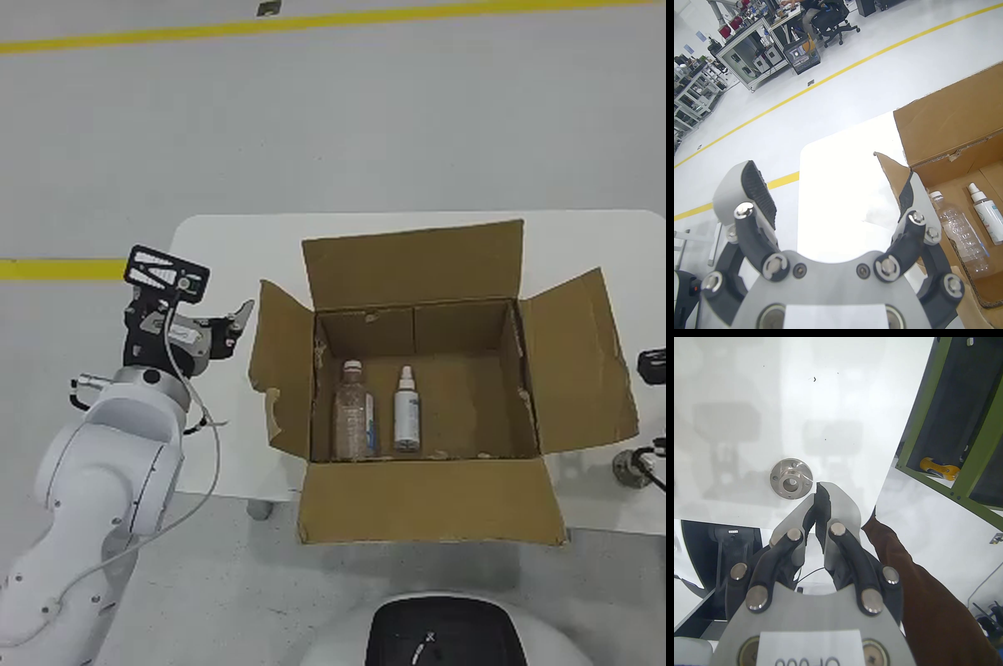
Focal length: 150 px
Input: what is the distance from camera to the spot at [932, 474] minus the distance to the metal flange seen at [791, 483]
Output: about 57.0 centimeters
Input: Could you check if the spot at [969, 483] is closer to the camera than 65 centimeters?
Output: yes
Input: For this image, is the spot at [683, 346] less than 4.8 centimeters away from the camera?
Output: no
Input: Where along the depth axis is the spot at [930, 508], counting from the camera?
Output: about 115.9 centimeters
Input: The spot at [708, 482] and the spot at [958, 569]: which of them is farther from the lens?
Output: the spot at [958, 569]
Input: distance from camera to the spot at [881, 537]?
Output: about 79.2 centimeters
